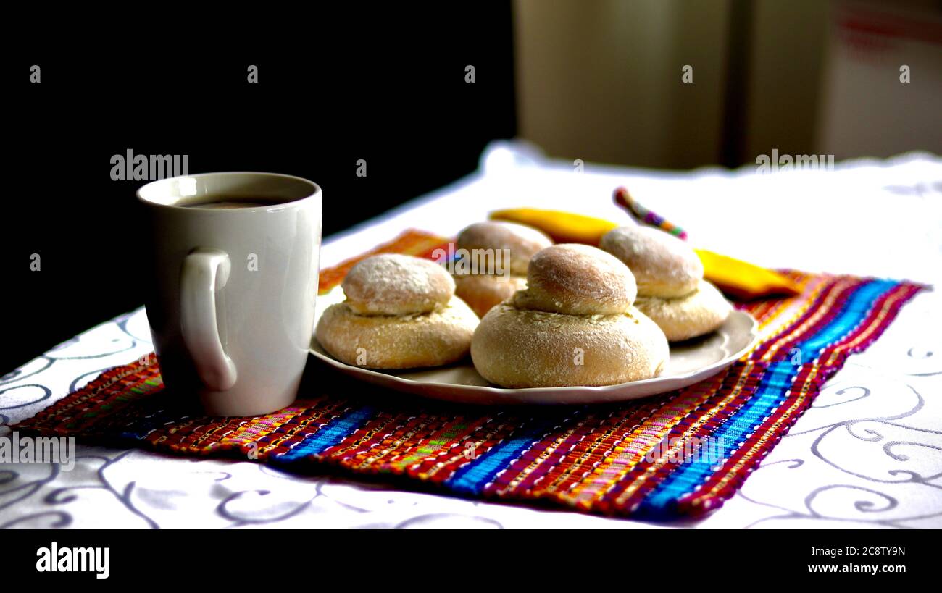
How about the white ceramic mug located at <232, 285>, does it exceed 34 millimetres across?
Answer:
yes
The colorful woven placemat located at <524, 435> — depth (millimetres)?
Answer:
around 612 millimetres
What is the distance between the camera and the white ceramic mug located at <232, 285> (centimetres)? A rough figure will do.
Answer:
around 60 centimetres
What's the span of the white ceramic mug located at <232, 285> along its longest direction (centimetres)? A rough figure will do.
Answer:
around 11 centimetres
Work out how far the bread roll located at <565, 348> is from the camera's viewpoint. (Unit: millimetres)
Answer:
around 618 millimetres
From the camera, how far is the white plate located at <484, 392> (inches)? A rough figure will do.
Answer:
around 24 inches
